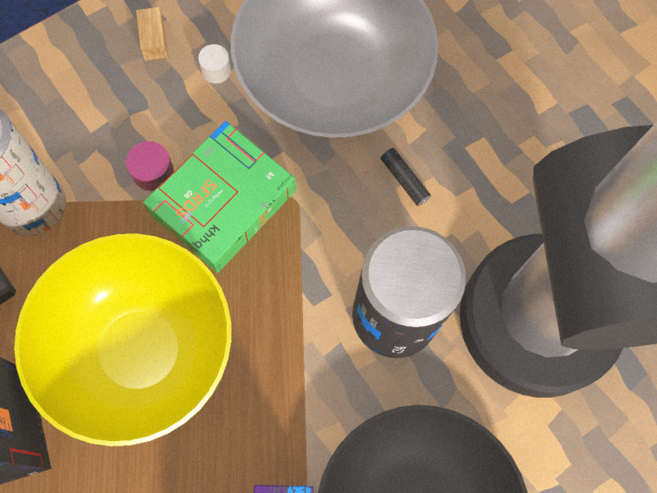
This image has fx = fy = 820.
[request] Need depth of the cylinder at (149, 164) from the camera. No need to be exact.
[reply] Approximately 64 cm.
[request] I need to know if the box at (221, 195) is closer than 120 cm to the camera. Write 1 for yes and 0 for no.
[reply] 1
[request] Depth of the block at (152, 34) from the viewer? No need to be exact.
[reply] Approximately 68 cm.
